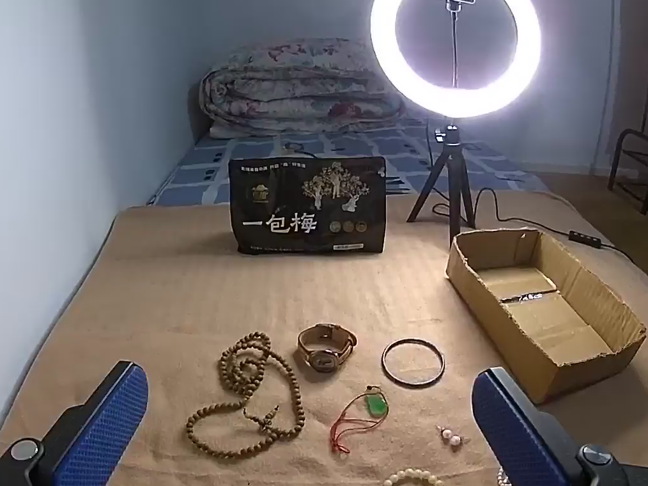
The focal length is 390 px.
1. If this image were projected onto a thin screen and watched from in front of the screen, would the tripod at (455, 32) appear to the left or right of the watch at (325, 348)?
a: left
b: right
b
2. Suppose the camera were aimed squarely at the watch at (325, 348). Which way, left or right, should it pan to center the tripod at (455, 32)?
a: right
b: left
a
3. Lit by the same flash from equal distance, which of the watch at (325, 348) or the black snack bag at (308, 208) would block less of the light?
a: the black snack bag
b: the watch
b
